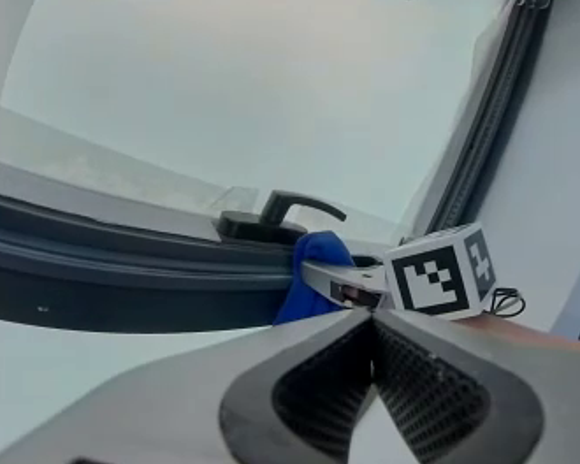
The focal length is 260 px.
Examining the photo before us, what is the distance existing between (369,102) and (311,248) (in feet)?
0.753

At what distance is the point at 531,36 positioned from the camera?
352 millimetres

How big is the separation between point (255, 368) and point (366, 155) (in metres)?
0.375

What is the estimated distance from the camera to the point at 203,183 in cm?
29.6

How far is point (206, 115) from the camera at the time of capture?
260mm

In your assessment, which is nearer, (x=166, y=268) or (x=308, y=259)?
(x=166, y=268)

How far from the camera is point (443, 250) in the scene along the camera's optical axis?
0.176 meters

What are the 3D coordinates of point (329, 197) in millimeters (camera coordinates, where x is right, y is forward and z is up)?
(58, 398, 51)

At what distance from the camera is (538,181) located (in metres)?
0.389

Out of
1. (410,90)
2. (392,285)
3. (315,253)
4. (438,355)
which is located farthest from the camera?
(410,90)

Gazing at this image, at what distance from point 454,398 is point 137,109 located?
297 millimetres

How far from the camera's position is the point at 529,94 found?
0.394 m

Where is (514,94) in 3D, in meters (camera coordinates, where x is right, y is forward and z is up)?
(0.508, 0.411, 0.309)

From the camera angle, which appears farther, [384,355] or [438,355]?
[384,355]

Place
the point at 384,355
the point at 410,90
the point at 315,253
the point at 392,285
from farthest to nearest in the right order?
1. the point at 410,90
2. the point at 315,253
3. the point at 392,285
4. the point at 384,355

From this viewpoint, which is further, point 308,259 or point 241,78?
point 308,259

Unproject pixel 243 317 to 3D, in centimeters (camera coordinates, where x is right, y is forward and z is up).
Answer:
(-5.5, 31.8, -9.8)

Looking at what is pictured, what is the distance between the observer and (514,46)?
0.371m

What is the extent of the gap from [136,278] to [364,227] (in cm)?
36.8

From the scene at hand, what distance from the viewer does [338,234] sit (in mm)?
449

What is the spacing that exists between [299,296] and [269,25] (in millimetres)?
303

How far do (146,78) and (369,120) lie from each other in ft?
0.967

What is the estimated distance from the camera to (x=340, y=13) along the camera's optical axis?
25.3cm
